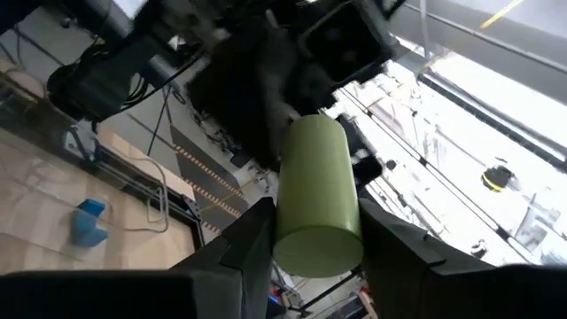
Prompt: I'd like to know the width of the lime cylinder. [m] A rough figure will do. Just the number.
Response: 0.03

Prompt: Distance of the lime cylinder from the lens? [m] A rough figure will do. Just the number.
Response: 0.09

Prompt: Tell me how long the lime cylinder is, end to end. [m] A rough figure will do. Just the number.
Response: 0.06

